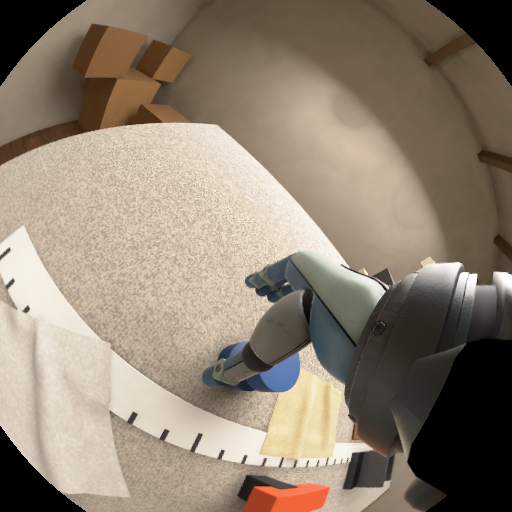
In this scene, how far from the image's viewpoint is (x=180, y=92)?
1.232 metres

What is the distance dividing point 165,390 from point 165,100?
2.310 metres

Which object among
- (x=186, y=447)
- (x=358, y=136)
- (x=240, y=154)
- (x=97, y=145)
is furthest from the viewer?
(x=358, y=136)

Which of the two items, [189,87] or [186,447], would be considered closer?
[186,447]

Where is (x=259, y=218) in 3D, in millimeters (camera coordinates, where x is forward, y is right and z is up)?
(473, 9, 97)

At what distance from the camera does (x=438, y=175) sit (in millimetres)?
958

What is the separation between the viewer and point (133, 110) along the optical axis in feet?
3.285

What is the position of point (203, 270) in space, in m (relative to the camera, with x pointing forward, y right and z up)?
(0.276, -0.081, -0.022)

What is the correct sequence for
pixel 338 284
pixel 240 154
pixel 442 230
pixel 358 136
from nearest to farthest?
pixel 338 284
pixel 240 154
pixel 358 136
pixel 442 230

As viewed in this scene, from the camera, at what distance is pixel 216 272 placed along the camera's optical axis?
0.292m

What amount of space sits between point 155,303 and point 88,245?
0.117 metres

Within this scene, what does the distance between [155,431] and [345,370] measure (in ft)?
0.689

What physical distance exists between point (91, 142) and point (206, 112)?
1.594 metres

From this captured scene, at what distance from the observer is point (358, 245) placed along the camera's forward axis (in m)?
1.634

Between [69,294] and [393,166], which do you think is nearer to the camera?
[69,294]

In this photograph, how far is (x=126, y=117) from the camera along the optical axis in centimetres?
100.5

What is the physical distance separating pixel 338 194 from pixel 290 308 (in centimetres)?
163.7

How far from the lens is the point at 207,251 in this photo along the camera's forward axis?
0.301 metres

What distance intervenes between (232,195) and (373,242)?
5.407ft

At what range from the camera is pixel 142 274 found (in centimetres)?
20.5

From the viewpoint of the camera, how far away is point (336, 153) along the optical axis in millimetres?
1253

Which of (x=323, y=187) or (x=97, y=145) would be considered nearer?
(x=97, y=145)

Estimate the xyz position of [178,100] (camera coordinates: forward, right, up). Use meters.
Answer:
(1.290, -0.787, 1.579)
